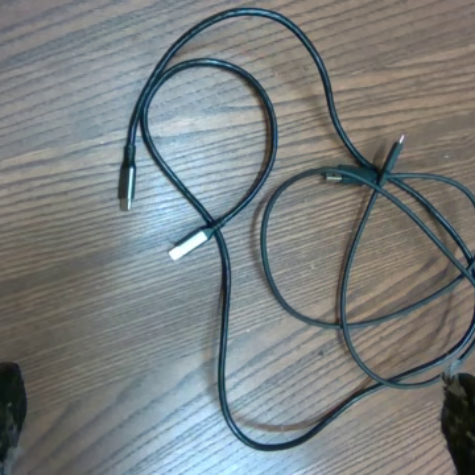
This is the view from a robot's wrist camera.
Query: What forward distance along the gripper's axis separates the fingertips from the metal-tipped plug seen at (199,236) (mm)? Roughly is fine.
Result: 197
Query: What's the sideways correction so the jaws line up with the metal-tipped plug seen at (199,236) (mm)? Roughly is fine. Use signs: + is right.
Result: -28
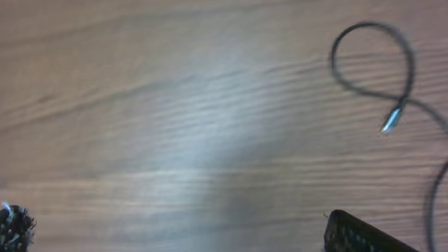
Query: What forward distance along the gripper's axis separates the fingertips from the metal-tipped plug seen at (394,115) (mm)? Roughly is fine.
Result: 254
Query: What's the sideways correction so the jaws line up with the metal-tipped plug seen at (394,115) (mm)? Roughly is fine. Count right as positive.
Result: 254
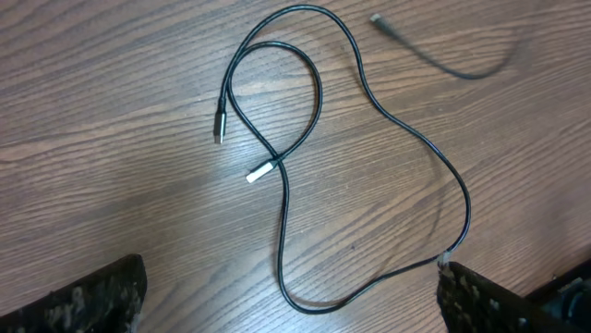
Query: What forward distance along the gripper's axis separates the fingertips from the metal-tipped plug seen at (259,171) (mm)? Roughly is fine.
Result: 194
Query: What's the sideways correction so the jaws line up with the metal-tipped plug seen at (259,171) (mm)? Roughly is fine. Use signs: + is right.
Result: -36
